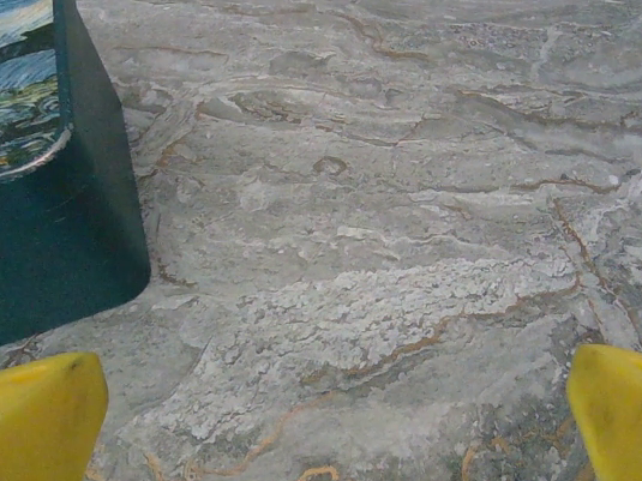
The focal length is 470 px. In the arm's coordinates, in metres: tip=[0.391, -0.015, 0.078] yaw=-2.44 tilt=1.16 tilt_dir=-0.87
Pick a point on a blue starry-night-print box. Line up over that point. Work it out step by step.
Blue starry-night-print box: at (47, 251)
Where the gripper would land: (339, 447)
Offset right in the image ≈ -0.083 m
Offset up in the image ≈ 0.041 m
Image right, in the arm's axes = (cos(yaw), sin(yaw)) = (cos(-2.44), sin(-2.44)) = (-0.764, -0.645)
Image up, in the arm's axes = (-sin(yaw), cos(yaw)) = (0.645, -0.764)
Move = offset right × image right + offset up × image up = -0.083 × (-0.764, -0.645) + 0.041 × (0.645, -0.764) = (0.090, 0.022) m
New position = tip + move = (0.391, -0.015) + (0.090, 0.022) = (0.481, 0.007) m
Length of the move = √(0.090² + 0.022²) = 0.093 m
Lined up to begin with (within 0.02 m)? 0.093 ≥ 0.02, so no
